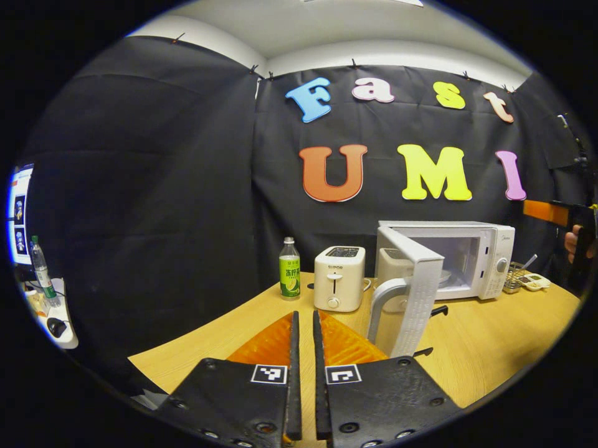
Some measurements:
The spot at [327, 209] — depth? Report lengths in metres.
0.805 m

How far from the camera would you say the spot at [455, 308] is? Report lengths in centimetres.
34.0 cm

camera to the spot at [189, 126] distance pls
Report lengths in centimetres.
63.0 cm

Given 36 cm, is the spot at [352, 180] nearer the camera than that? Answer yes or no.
no

